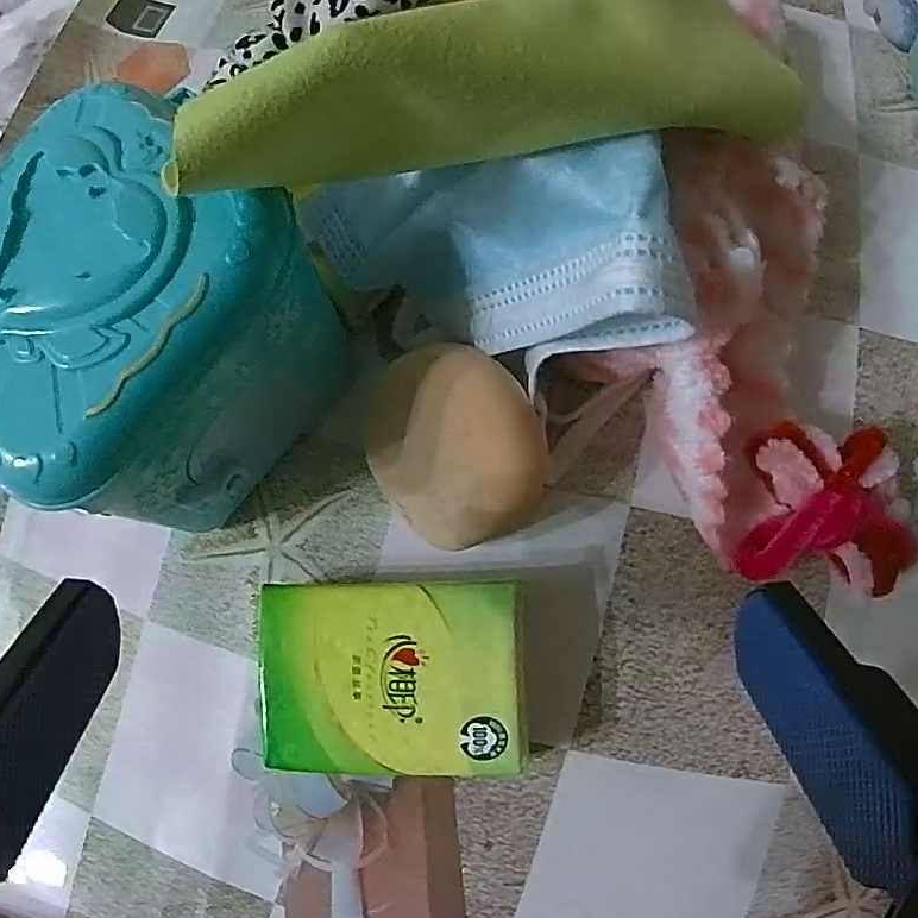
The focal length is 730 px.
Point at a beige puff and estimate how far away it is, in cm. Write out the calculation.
Position in the image: (454, 448)
Opposite edges: (413, 349), (497, 536)
Span in the image = √((497 − 413)² + (536 − 349)²) = 205 px
True span ≈ 5.0 cm
Depth = focal length × true span / span in the image = 730 × 5.0 / 205 = 17.8 cm
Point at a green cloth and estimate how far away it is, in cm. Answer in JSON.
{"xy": [486, 85], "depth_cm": 13.4}
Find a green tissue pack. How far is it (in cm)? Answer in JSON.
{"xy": [390, 680], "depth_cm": 16.4}
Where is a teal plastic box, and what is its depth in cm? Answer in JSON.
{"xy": [117, 322], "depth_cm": 13.2}
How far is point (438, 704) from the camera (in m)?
0.16
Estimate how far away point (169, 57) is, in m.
0.27
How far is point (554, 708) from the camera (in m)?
0.19
